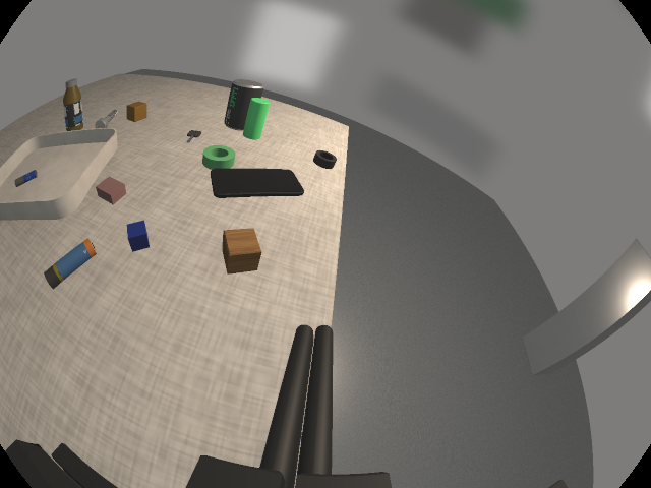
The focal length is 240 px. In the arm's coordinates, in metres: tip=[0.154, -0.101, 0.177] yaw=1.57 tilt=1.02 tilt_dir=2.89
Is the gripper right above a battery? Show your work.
Battery: at (69, 263)
Going straight down, the gripper lands at: (270, 381)
Error right in the picture ≈ -0.237 m
Error up in the picture ≈ 0.039 m
Picture right, in the arm's axes = (cos(yaw), sin(yaw)) = (cos(1.57), sin(1.57)) = (0.001, 1.000)
Picture up, in the arm's axes = (-sin(yaw), cos(yaw)) = (-1.000, 0.001)
Move = error right * picture right + error up * picture up = -0.237 * (0.001, 1.000) + 0.039 * (-1.000, 0.001) = (-0.039, -0.237) m
Target = tip + move = (0.154, -0.101) + (-0.039, -0.237) = (0.115, -0.338) m
Distance to move = sqrt((-0.039)^2 + (-0.237)^2) = 0.240 m
Lined up (within 0.02 m)? 0.240 >= 0.02, so no
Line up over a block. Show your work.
Block: at (241, 250)
Going straight down, the gripper lands at: (270, 381)
Error right in the picture ≈ -0.052 m
Error up in the picture ≈ 0.112 m
Picture right, in the arm's axes = (cos(yaw), sin(yaw)) = (cos(1.57), sin(1.57)) = (0.001, 1.000)
Picture up, in the arm's axes = (-sin(yaw), cos(yaw)) = (-1.000, 0.001)
Move = error right * picture right + error up * picture up = -0.052 * (0.001, 1.000) + 0.112 * (-1.000, 0.001) = (-0.112, -0.052) m
Target = tip + move = (0.154, -0.101) + (-0.112, -0.052) = (0.042, -0.153) m
Distance to move = sqrt((-0.112)^2 + (-0.052)^2) = 0.123 m
Lined up before moving (within 0.02 m)? 0.123 >= 0.02, so no
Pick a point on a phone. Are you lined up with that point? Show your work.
Phone: at (254, 182)
Going straight down, the gripper lands at: (270, 381)
Error right in the picture ≈ -0.074 m
Error up in the picture ≈ 0.272 m
Picture right, in the arm's axes = (cos(yaw), sin(yaw)) = (cos(1.57), sin(1.57)) = (0.001, 1.000)
Picture up, in the arm's axes = (-sin(yaw), cos(yaw)) = (-1.000, 0.001)
Move = error right * picture right + error up * picture up = -0.074 * (0.001, 1.000) + 0.272 * (-1.000, 0.001) = (-0.272, -0.074) m
Target = tip + move = (0.154, -0.101) + (-0.272, -0.074) = (-0.118, -0.175) m
Distance to move = sqrt((-0.272)^2 + (-0.074)^2) = 0.282 m
Lined up (within 0.02 m)? 0.282 >= 0.02, so no
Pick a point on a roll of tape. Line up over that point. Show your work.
Roll of tape: at (218, 162)
Going straight down, the gripper lands at: (270, 381)
Error right in the picture ≈ -0.144 m
Error up in the picture ≈ 0.290 m
Picture right, in the arm's axes = (cos(yaw), sin(yaw)) = (cos(1.57), sin(1.57)) = (0.001, 1.000)
Picture up, in the arm's axes = (-sin(yaw), cos(yaw)) = (-1.000, 0.001)
Move = error right * picture right + error up * picture up = -0.144 * (0.001, 1.000) + 0.290 * (-1.000, 0.001) = (-0.290, -0.144) m
Target = tip + move = (0.154, -0.101) + (-0.290, -0.144) = (-0.136, -0.245) m
Distance to move = sqrt((-0.290)^2 + (-0.144)^2) = 0.324 m
Lined up before moving (within 0.02 m)? 0.324 >= 0.02, so no
